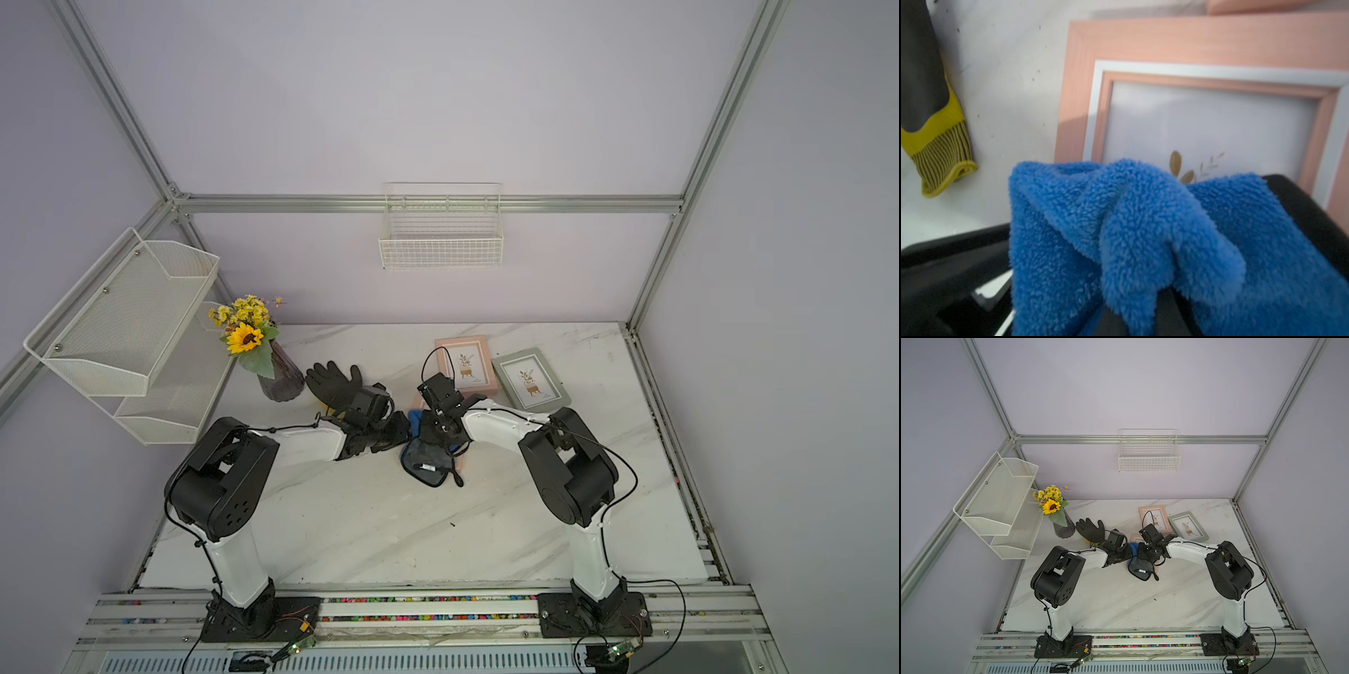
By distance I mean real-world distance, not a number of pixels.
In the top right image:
Measured point to point, pixel [1159, 321] and pixel [1047, 230] are 53 mm apart.
Straight-line distance, pixel [1202, 94] to pixel [1261, 147]: 37 mm.
Measured point to point, pixel [996, 19] and pixel [1294, 116] are 210 mm apart.
From the lens, pixel [1159, 321] is about 61 mm away.
For pixel [996, 19] versus pixel [1294, 116], the deeper object is pixel [996, 19].
